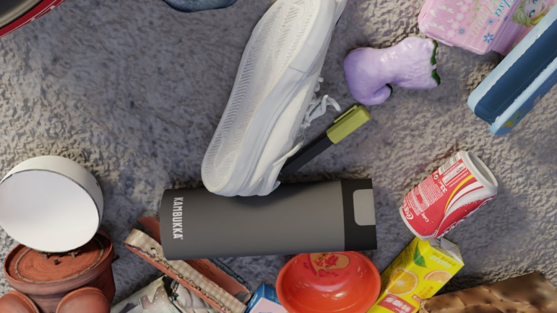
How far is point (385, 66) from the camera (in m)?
0.677
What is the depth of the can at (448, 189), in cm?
76.5
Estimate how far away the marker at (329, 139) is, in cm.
74.8
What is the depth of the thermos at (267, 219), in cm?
76.1
